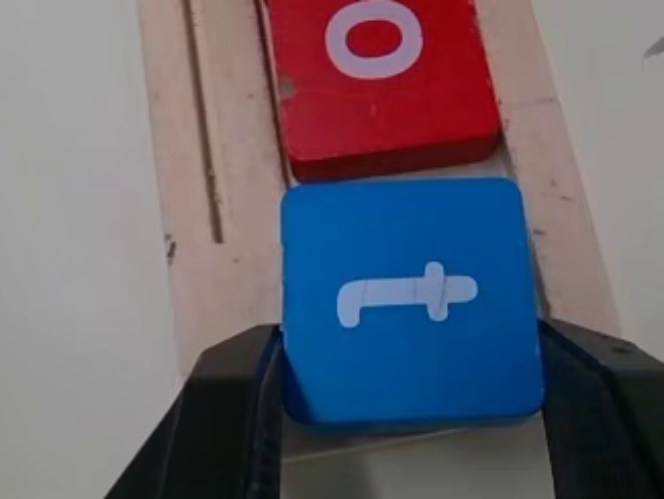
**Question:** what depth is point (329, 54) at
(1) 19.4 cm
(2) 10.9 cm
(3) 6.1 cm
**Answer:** (2)

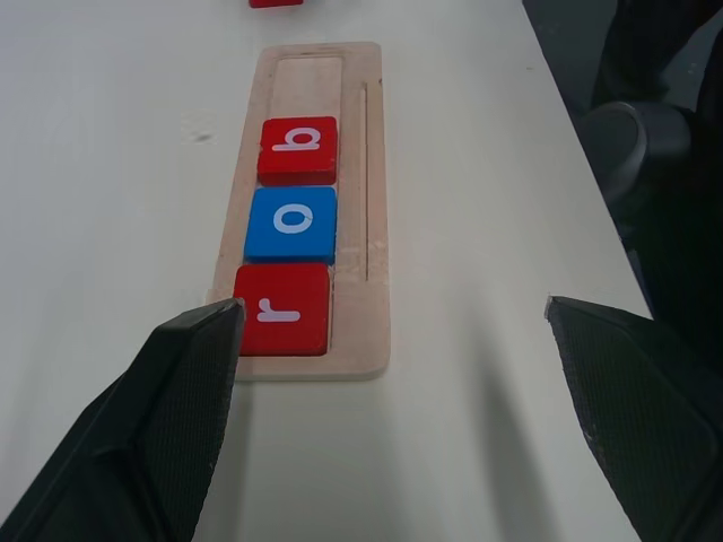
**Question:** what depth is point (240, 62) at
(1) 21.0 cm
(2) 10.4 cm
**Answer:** (1)

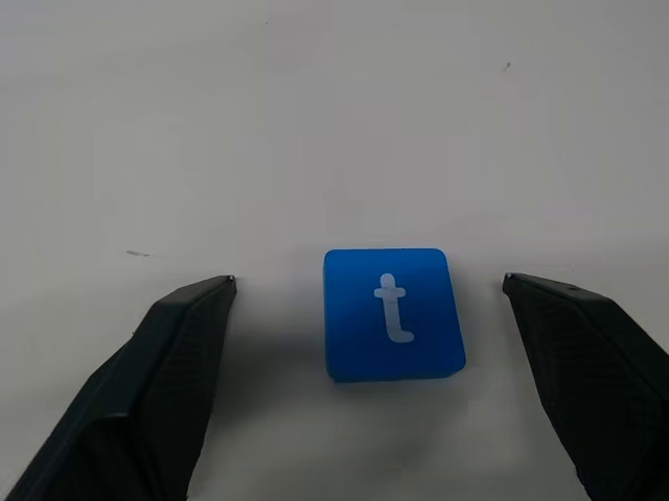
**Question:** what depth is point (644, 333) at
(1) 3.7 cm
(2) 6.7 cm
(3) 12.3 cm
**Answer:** (2)

